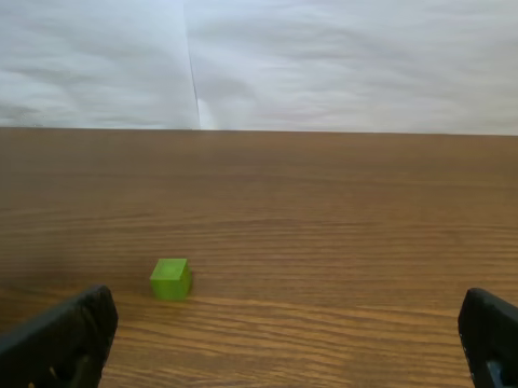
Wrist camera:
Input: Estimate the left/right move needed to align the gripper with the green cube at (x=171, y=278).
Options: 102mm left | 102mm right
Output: 102mm left
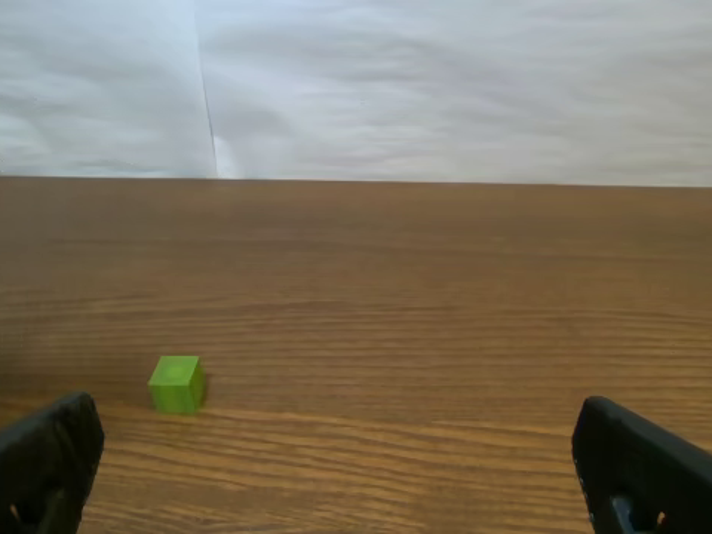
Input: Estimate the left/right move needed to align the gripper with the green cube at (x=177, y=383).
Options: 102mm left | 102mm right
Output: 102mm left
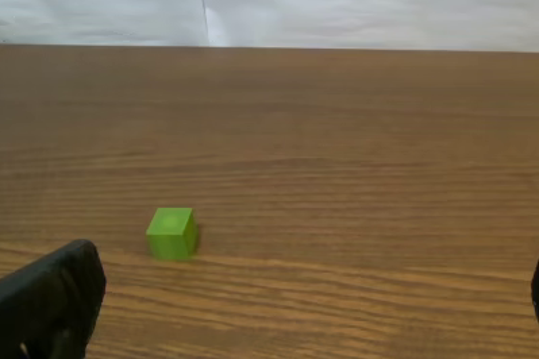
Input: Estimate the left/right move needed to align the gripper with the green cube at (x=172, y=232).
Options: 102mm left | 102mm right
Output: 102mm left
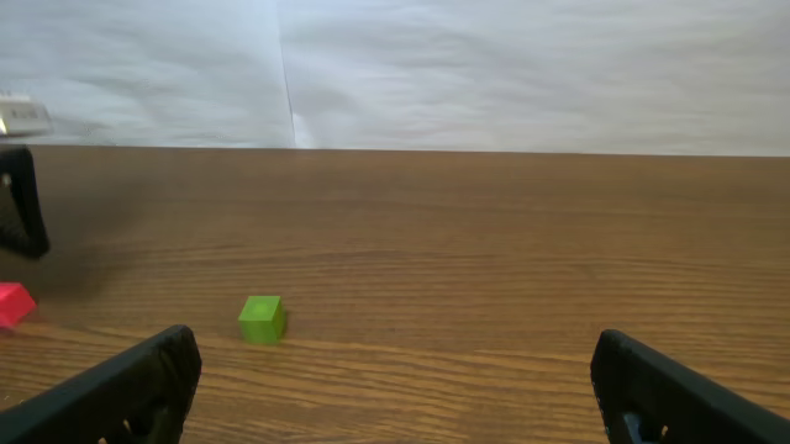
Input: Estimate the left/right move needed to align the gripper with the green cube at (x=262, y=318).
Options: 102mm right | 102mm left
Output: 102mm left
